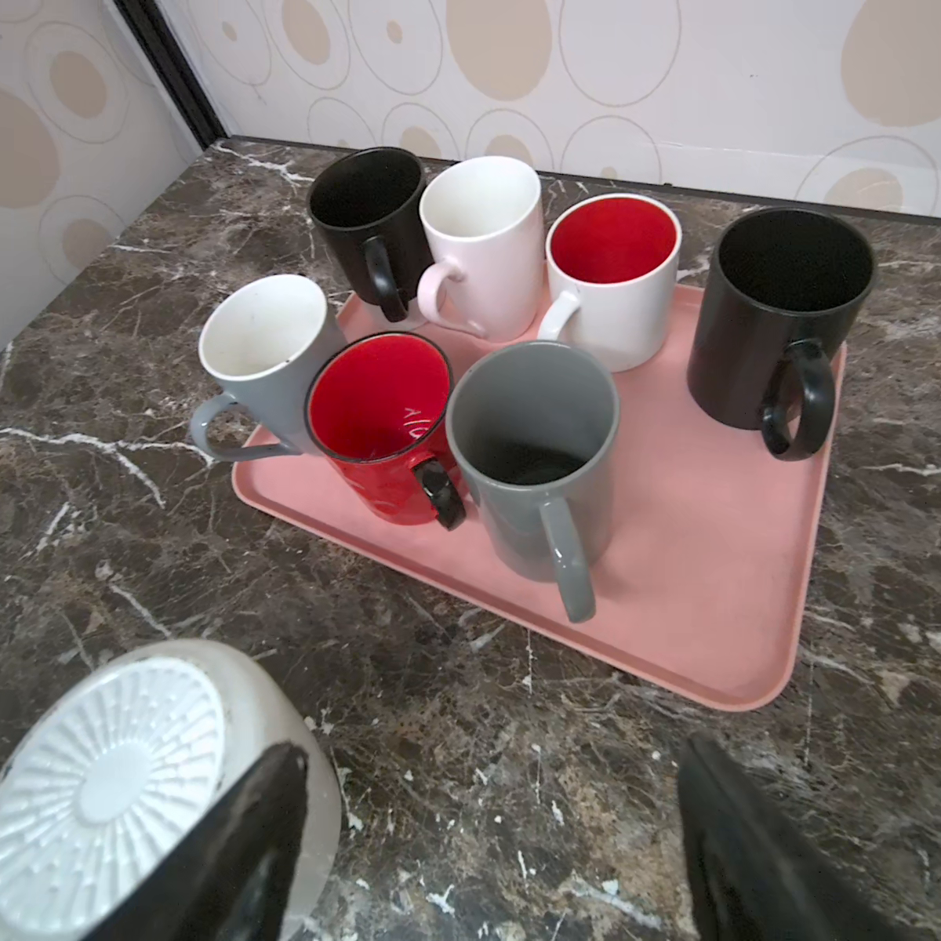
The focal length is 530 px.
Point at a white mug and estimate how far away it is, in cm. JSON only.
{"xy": [613, 243], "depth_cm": 37.2}
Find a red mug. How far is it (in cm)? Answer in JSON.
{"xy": [378, 397], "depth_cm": 34.5}
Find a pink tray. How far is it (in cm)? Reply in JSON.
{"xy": [703, 570], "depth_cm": 30.7}
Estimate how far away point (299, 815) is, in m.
0.094
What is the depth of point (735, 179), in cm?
48.6
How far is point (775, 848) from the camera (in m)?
0.067
